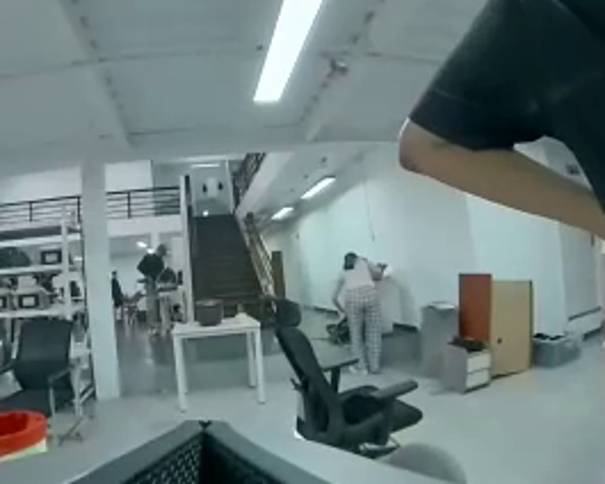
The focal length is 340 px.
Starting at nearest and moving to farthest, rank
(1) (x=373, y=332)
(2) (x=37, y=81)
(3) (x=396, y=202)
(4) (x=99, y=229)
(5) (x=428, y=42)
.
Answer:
1. (2) (x=37, y=81)
2. (5) (x=428, y=42)
3. (4) (x=99, y=229)
4. (1) (x=373, y=332)
5. (3) (x=396, y=202)

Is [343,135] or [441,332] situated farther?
[343,135]

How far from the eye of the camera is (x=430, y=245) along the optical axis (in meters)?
4.051

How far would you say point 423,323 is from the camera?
11.589 feet

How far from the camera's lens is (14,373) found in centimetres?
185.0

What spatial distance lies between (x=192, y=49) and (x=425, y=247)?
3.241 metres

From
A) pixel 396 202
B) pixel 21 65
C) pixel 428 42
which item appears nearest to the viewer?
pixel 21 65

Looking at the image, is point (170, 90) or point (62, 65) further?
point (170, 90)

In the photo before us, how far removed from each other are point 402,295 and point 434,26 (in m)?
3.146

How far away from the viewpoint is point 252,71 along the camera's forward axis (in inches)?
109.52

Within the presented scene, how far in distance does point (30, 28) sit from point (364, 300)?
147.94 inches

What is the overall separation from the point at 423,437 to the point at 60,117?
4.117 meters

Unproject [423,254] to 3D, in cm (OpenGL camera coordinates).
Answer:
(144.1, -14.2, -416.7)

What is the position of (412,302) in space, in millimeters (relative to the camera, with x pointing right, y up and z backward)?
(1404, -751, -4423)

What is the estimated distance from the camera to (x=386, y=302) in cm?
467.1

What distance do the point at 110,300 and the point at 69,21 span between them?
2.720 metres

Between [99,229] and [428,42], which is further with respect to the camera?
[99,229]

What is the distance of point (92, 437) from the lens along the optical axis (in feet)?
7.062

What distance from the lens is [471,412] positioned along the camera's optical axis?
253.6cm

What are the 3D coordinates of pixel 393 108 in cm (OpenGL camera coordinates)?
(106.0, 148.1, -384.3)

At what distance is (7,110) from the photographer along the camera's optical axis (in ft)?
7.541

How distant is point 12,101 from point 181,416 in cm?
323.1

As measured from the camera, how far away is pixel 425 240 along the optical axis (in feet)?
13.501
